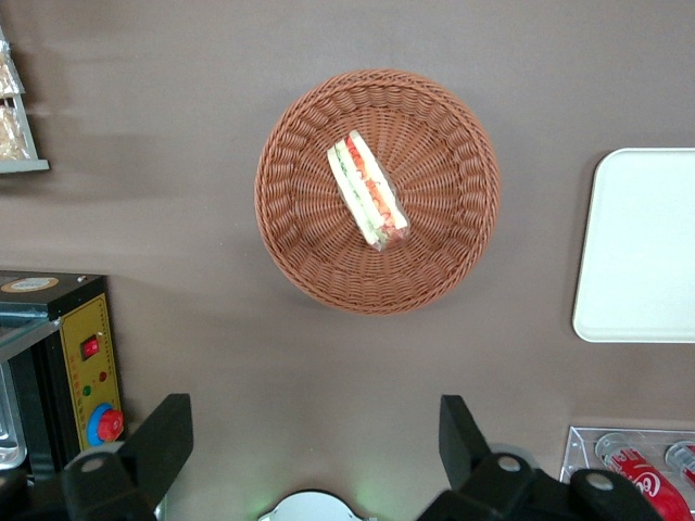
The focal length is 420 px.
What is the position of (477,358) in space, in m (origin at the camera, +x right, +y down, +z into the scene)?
(0.186, 0.136, 0.619)

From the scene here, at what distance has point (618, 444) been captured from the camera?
62.8 centimetres

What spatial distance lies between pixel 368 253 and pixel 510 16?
0.333m

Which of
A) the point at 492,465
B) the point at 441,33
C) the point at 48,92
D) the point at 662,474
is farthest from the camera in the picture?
the point at 662,474

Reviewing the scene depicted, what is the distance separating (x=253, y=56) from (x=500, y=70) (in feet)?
0.994

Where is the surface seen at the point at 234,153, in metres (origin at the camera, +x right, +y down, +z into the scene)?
(-0.152, -0.147, 0.550)

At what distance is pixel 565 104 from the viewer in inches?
20.46

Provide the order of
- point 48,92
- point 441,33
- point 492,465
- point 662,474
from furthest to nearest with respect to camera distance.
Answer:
1. point 662,474
2. point 48,92
3. point 441,33
4. point 492,465

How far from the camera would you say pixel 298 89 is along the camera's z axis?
0.526 metres

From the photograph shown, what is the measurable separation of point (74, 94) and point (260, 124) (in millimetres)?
241

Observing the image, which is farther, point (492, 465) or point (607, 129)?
point (607, 129)

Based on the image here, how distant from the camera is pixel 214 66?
522 mm

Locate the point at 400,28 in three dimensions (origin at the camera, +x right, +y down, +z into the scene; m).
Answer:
(0.060, -0.286, 0.503)

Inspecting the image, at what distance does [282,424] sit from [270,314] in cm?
18.8

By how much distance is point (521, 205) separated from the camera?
555 mm

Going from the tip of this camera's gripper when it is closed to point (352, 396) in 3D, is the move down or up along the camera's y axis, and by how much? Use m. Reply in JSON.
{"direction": "down", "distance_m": 0.147}

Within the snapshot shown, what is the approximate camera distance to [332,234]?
0.564 meters

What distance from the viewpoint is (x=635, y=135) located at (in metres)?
0.526

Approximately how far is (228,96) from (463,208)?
1.085 feet

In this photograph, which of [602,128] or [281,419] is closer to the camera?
[602,128]

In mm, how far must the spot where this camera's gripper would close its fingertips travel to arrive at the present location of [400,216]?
303

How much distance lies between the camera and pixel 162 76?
1.729 feet

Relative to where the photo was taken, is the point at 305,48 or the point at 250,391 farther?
the point at 250,391

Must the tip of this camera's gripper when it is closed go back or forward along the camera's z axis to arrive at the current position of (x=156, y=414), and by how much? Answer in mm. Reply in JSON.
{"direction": "back", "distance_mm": 34}

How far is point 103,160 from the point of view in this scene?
558mm

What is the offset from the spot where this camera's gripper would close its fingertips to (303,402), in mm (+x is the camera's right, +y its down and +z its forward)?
(-60, 158, 486)

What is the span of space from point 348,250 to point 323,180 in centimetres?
9.8
